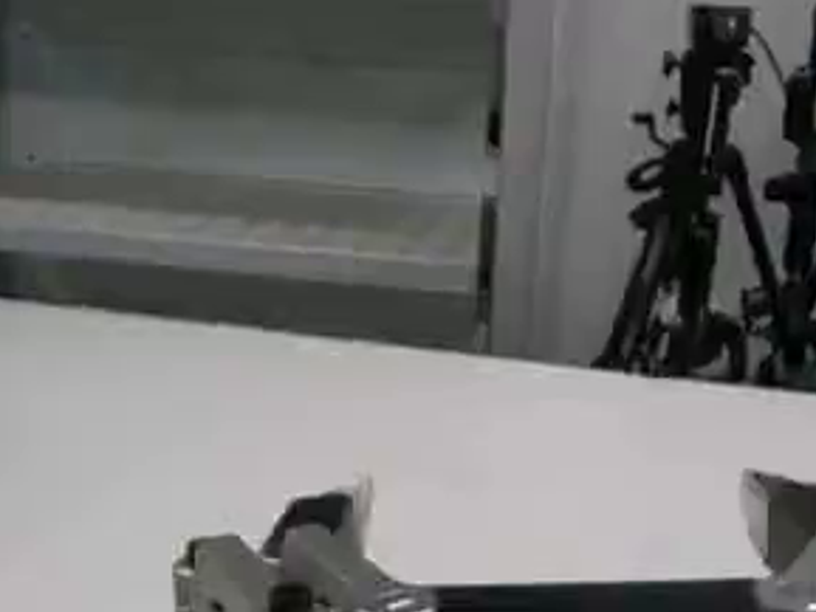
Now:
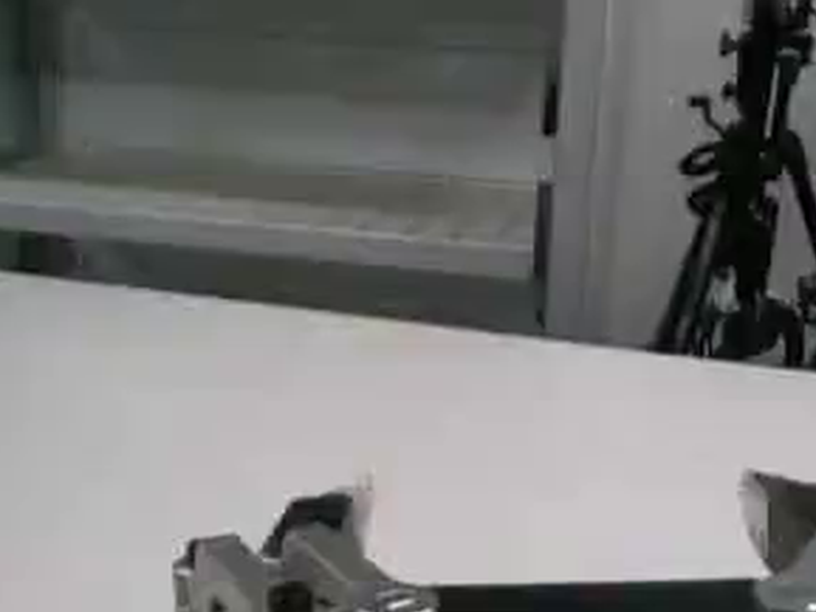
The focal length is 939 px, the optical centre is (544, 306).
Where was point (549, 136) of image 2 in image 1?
[493, 152]
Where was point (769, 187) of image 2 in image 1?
[711, 202]
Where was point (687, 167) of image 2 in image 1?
[634, 182]
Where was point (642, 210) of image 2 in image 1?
[585, 225]
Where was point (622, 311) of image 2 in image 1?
[569, 325]
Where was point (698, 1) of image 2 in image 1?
[640, 18]
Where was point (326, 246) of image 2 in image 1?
[272, 261]
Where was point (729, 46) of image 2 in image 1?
[672, 65]
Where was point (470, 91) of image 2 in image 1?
[418, 107]
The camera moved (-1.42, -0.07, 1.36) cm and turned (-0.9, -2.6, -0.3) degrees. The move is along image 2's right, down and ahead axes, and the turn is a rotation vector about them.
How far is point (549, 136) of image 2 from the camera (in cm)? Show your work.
Same point in image 1: (493, 152)
Lens distortion: small
With the camera's turn undone = (493, 152) rotated by (0.9, 2.6, 0.3) degrees = (536, 137)
Shift in x = 536 - 549 = -13 px
Pixels from centre = 536 - 544 = -8 px
Depth = (focal length × move right - pixels from centre × move ahead) / shift = (939 × (-1.42) - (-8) × 1.36) / (-13) = (-1333.38 - (-10.88)) / (-13) = -1322.5 / (-13) = 101.7 cm
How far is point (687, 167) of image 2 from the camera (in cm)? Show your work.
Same point in image 1: (634, 182)
Lens distortion: small
With the camera's turn undone = (634, 182) rotated by (0.9, 2.6, 0.3) degrees = (678, 167)
Shift in x = 678 - 687 = -9 px, too small to triangulate
Depth ≈ 136.3 cm
